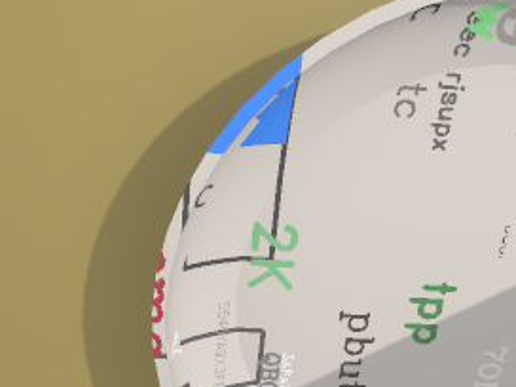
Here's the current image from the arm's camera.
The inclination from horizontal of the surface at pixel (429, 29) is 36 degrees.
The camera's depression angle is 71 degrees.
